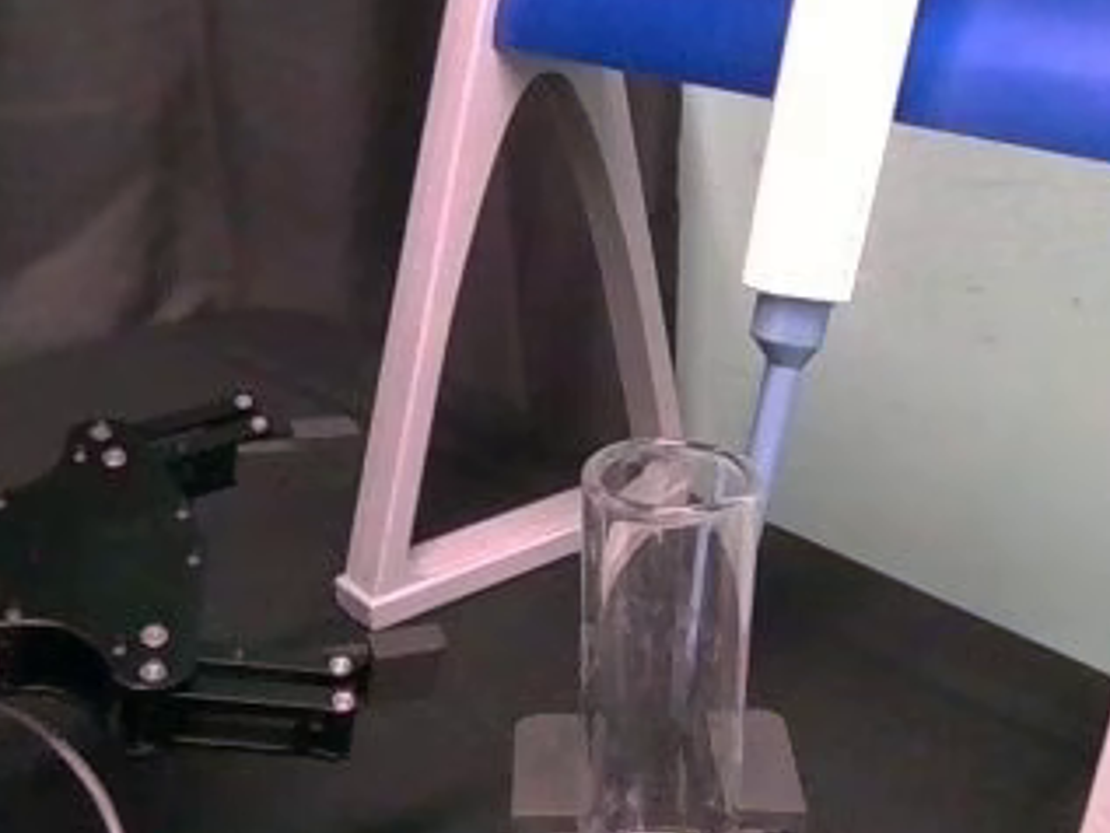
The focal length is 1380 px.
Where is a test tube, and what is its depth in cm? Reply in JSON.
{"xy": [674, 516], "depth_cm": 13.7}
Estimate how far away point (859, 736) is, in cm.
45.2
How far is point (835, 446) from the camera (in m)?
0.928
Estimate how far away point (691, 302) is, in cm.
96.7
